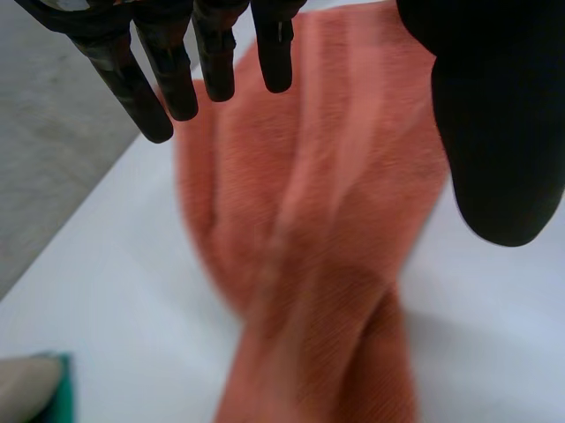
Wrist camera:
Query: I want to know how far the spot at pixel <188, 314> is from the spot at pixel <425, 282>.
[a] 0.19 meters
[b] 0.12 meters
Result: a
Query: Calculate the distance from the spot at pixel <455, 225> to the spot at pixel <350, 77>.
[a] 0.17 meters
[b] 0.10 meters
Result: a
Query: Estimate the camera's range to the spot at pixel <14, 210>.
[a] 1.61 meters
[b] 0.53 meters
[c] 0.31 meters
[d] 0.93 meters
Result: b
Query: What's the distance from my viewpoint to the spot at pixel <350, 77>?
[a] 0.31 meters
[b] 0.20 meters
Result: a
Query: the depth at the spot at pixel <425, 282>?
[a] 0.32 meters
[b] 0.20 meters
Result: b
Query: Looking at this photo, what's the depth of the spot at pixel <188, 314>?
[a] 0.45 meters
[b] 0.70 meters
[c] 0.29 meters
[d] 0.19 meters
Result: c
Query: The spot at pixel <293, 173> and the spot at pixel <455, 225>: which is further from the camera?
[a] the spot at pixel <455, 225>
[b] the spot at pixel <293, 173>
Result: b
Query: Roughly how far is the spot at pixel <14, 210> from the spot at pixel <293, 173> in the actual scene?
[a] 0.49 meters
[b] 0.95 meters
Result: a
